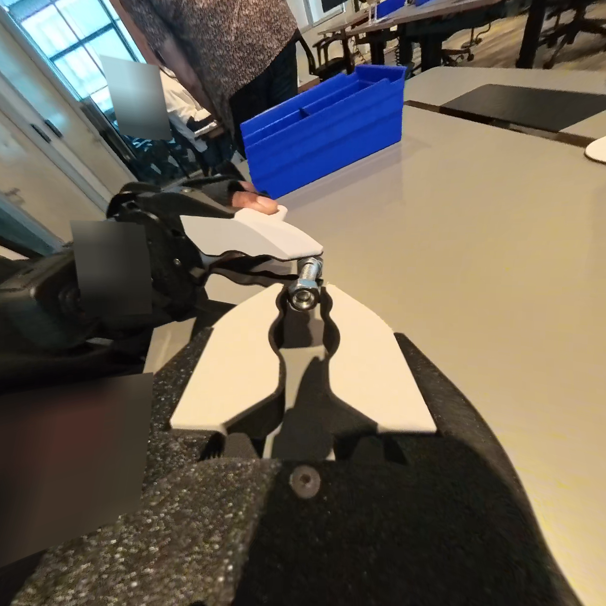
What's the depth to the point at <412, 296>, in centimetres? 24 cm
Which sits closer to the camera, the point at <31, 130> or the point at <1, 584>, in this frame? the point at <1, 584>
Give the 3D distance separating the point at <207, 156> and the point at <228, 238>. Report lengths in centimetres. 225 cm
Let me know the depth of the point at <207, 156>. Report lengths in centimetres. 199 cm
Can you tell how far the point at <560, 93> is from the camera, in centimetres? 39 cm
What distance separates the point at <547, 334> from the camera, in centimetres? 18 cm
